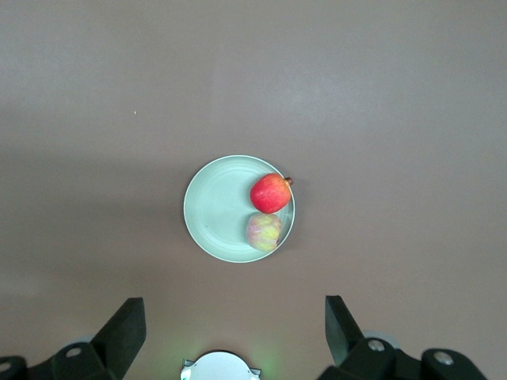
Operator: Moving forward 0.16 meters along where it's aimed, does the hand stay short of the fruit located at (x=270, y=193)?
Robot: yep
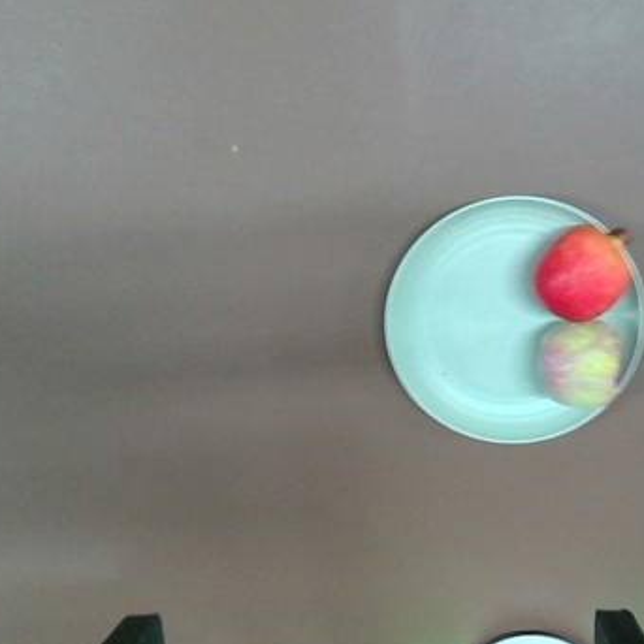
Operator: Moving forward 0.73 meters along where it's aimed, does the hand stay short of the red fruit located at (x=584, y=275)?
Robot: nope
